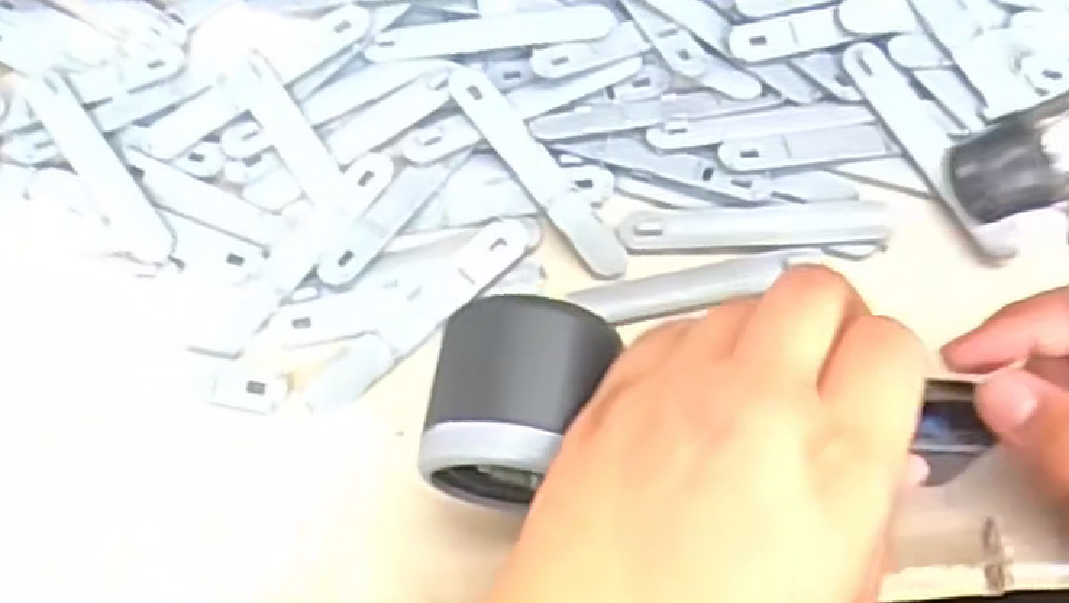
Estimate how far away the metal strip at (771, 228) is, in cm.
39.2
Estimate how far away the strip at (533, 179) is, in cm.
40.2
